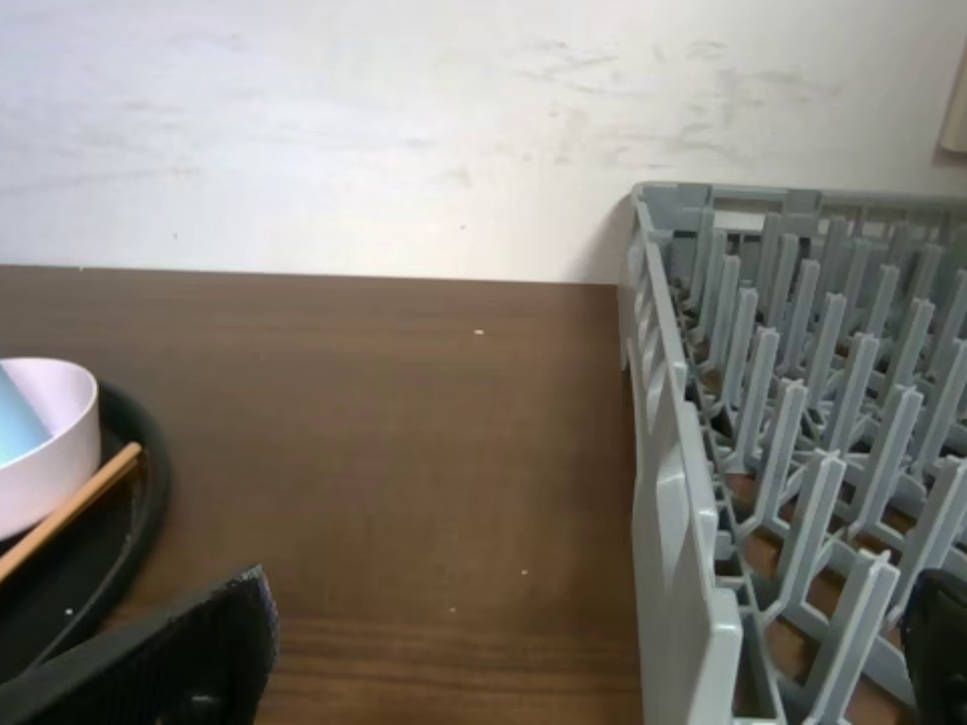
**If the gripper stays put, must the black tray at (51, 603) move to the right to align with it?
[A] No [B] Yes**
B

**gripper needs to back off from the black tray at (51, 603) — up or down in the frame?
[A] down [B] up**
B

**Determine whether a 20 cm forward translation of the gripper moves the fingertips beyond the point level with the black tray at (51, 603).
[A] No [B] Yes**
B

